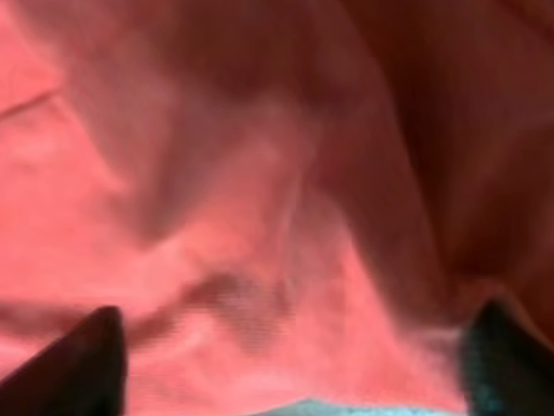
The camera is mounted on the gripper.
In the tool frame, what's the up-or-down component of the offset to the cloth at (x=279, y=89) from the tool axis?
Up: 4 cm
if the hand moves 1 cm straight ahead, does it still fall short of the cloth at (x=279, y=89)
Yes
